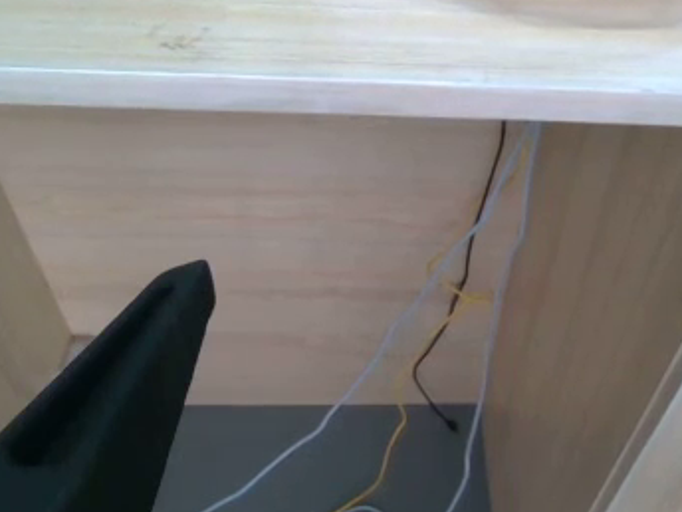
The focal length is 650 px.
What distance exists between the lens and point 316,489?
1.273 metres

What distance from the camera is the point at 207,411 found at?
1406 mm

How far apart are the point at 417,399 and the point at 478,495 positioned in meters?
0.232

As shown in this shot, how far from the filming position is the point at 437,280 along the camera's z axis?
1.138m

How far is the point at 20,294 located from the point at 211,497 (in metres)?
0.492

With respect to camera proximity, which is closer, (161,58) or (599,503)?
(161,58)

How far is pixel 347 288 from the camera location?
1164mm

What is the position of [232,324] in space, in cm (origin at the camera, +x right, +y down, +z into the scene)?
(-18.7, 12.6, 124.3)

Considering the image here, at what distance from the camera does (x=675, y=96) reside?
0.309m

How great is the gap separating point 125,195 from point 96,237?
10.6 cm

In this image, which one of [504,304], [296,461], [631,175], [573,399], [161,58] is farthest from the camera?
[296,461]

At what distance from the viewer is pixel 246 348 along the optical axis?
1287 mm

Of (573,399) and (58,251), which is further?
(58,251)

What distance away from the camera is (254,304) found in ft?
3.959

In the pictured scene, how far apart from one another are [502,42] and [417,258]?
2.560 feet

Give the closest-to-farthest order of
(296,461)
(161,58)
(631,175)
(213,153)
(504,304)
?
(161,58), (631,175), (213,153), (504,304), (296,461)

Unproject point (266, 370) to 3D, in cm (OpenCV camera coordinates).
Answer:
(-13.8, 22.4, 132.8)

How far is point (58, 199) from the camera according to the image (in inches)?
42.52

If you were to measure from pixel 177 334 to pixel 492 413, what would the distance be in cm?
118.2

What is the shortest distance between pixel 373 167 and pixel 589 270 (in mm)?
401

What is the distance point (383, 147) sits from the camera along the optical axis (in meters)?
0.973

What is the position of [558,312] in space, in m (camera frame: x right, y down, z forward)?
(0.269, 0.069, 0.800)
